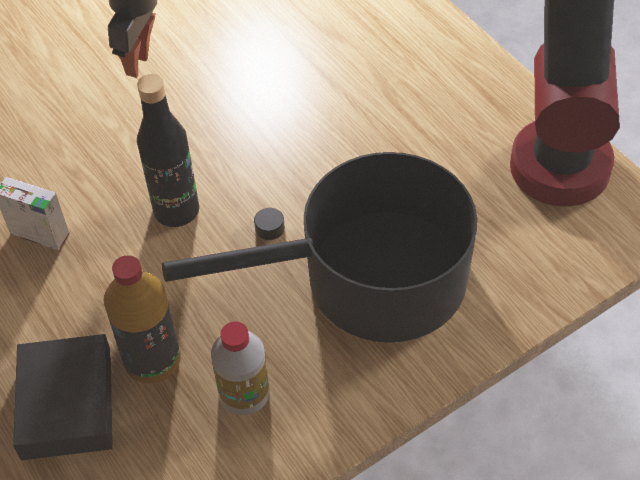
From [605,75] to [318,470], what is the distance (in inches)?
22.04

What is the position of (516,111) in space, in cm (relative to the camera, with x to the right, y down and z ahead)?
(26.7, -17.4, 160.4)

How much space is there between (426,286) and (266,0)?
2.072 ft

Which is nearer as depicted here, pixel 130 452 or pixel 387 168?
pixel 130 452

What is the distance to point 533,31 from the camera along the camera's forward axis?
298.8cm

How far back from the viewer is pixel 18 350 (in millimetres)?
1359

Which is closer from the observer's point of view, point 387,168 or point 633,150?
point 387,168

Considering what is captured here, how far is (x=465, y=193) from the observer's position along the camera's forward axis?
1.38m

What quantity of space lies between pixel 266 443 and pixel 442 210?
36.3 centimetres

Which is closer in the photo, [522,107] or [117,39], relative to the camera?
[117,39]

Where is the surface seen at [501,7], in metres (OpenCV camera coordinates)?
(0.468, -0.599, 3.044)

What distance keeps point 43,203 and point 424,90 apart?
0.55 metres

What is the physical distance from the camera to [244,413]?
1.34 m

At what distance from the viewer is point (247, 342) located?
4.130 ft

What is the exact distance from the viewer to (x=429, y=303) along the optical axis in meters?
1.34

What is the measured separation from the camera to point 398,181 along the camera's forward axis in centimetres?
145.4

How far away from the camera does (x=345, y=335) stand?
1402 millimetres
